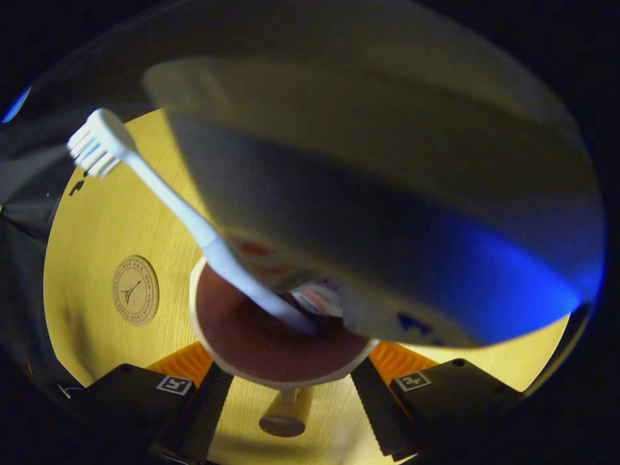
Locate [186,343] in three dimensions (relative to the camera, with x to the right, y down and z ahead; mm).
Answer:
(-117, 123, 158)

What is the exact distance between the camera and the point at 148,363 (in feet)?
0.493

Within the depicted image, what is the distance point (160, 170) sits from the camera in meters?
0.229

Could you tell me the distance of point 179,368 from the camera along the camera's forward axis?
69 millimetres

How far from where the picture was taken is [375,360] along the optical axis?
86 mm

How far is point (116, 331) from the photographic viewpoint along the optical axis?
164 mm

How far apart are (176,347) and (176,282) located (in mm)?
79

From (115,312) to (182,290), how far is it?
136 millimetres

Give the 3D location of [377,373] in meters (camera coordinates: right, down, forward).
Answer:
(0.033, 0.071, 0.074)

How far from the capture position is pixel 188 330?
163 mm

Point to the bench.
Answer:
(85,243)

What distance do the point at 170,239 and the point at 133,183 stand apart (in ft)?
0.477

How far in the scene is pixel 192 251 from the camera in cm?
18.7

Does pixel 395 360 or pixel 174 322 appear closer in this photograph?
pixel 395 360

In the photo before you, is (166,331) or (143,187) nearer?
(166,331)

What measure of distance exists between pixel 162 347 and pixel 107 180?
32.2cm

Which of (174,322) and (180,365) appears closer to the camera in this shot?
(180,365)

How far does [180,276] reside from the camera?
0.589 ft
